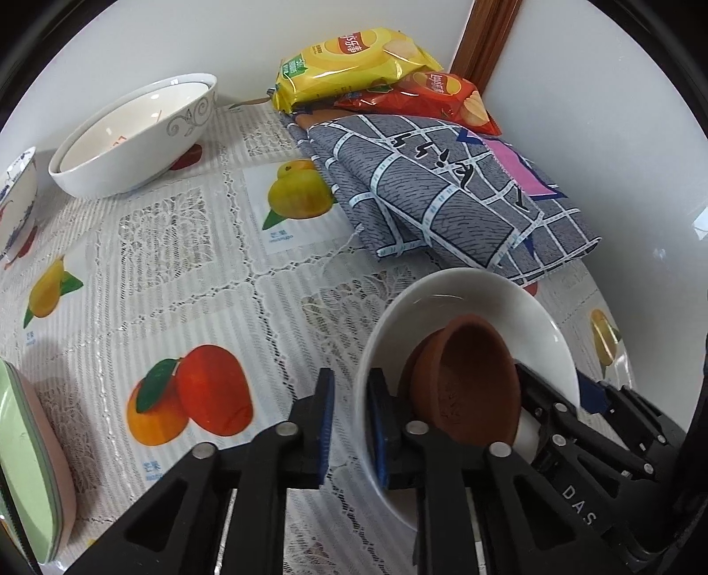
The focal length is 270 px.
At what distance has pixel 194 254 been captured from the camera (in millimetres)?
163

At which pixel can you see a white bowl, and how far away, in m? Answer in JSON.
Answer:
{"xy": [487, 301], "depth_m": 0.130}

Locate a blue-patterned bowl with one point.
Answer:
(18, 195)

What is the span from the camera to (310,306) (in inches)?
6.36

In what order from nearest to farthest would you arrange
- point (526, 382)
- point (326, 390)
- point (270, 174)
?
point (326, 390)
point (526, 382)
point (270, 174)

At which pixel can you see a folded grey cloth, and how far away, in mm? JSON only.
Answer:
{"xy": [443, 195], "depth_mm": 130}

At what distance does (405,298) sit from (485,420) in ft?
0.252

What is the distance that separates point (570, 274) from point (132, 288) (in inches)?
15.83

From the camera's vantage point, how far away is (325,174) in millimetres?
199

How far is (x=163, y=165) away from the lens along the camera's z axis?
0.558 feet

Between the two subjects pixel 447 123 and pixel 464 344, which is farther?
pixel 447 123

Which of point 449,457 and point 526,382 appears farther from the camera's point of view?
point 526,382

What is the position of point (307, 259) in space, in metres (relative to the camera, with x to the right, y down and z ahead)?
(-0.028, -0.032, 0.175)

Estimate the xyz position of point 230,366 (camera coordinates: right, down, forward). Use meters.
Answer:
(-0.066, 0.033, 0.138)

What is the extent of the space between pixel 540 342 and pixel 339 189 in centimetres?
16.8

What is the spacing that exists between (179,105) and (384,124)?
23.6cm

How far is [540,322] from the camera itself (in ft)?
0.393

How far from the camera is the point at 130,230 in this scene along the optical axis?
0.525 feet

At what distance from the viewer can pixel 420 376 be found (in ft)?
0.324

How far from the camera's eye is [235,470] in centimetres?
6.3
